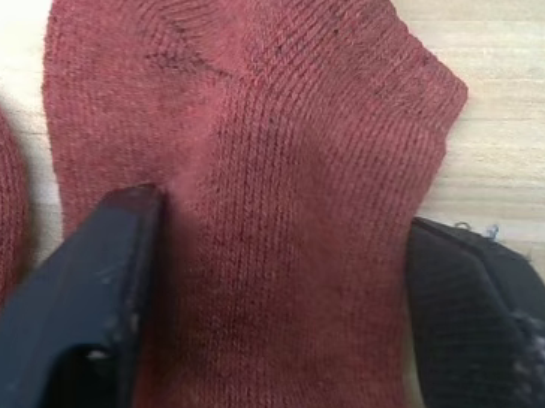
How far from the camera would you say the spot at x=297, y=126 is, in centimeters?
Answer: 9.3 centimeters.
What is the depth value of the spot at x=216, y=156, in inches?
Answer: 3.6 inches from the camera.
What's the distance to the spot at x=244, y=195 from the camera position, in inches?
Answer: Close to 3.5 inches.
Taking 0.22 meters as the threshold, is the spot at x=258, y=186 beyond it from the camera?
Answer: no
